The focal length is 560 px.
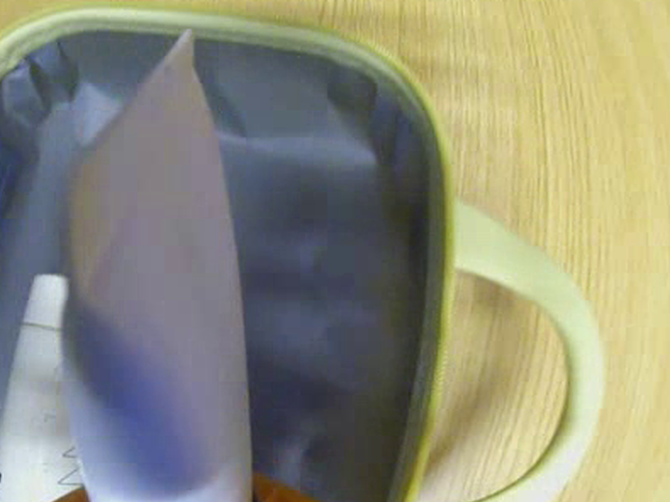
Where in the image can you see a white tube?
[151, 302]

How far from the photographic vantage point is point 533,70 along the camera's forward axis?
299 millimetres

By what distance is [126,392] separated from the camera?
81mm

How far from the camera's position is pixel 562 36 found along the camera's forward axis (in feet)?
1.009

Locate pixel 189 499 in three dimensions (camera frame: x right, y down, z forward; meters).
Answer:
(-0.023, 0.052, 0.088)

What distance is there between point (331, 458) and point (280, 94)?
0.182 m

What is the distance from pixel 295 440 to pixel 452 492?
0.087 metres

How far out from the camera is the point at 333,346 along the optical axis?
229mm

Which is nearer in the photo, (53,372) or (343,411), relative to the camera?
(53,372)

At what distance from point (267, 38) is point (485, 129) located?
13.4cm

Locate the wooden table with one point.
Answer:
[657,61]

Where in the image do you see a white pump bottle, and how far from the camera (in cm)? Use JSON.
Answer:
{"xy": [33, 419], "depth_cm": 17.9}

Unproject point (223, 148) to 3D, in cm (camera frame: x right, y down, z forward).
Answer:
(-5.3, -5.7, 25.9)

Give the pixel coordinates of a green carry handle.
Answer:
[584,375]

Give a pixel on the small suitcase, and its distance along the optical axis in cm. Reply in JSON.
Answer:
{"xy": [429, 182], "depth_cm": 20.1}

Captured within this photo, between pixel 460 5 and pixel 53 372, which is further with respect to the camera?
pixel 460 5

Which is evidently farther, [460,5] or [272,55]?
[460,5]

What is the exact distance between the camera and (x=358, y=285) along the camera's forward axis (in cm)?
23.4

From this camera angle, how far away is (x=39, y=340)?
19.0cm

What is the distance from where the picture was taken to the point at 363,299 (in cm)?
23.2

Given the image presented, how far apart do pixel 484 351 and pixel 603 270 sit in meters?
0.085

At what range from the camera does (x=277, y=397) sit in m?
0.223
